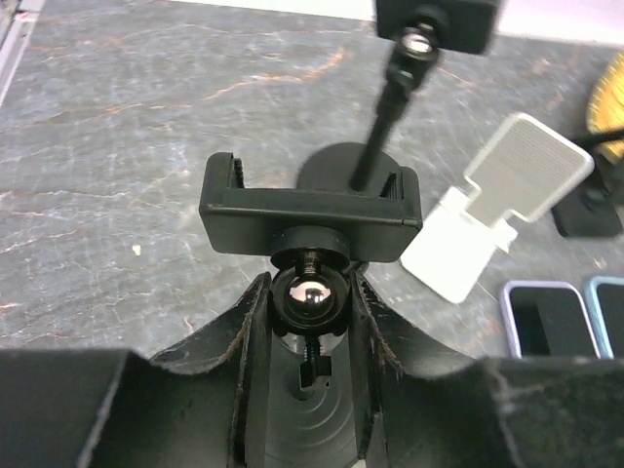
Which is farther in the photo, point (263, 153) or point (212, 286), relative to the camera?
point (263, 153)

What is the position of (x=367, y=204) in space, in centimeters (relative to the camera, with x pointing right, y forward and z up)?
(1.7, 12.9, 1.1)

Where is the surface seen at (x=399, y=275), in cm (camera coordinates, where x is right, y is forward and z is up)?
(7.3, 34.1, -3.6)

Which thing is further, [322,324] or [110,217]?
[110,217]

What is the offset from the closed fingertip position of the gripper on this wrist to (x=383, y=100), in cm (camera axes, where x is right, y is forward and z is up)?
(4.5, 10.1, 10.7)

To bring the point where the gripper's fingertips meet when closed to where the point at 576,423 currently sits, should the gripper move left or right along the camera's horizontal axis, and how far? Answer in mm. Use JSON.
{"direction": "right", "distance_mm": 24}

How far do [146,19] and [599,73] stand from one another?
57.8cm

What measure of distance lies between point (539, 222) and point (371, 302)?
1.134 feet

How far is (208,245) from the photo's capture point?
0.33 m

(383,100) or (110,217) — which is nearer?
(383,100)

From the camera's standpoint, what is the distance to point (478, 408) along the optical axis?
32 mm

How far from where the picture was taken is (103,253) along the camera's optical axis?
315mm

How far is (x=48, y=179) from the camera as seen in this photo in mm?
337

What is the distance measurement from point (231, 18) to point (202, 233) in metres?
0.29

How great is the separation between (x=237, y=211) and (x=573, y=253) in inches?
14.79

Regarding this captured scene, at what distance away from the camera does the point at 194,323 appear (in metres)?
0.30

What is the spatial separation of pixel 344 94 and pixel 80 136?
0.893 ft

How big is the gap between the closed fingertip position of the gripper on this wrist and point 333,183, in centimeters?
21.2

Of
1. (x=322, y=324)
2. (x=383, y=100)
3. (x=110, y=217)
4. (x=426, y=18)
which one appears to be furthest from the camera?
(x=110, y=217)

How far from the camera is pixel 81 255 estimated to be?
1.023ft

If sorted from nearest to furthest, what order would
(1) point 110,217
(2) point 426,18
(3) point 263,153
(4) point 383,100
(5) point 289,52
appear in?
(2) point 426,18
(4) point 383,100
(1) point 110,217
(3) point 263,153
(5) point 289,52

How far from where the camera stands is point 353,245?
0.460 ft

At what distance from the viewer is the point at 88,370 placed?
0.03 meters

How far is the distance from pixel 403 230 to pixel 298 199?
3.7 cm

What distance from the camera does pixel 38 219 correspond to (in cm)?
32.0

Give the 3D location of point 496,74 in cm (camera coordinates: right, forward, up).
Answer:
(22.5, 47.6, 20.2)

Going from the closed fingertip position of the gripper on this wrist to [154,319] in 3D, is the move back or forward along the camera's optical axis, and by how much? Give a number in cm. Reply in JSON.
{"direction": "forward", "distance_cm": 14.9}
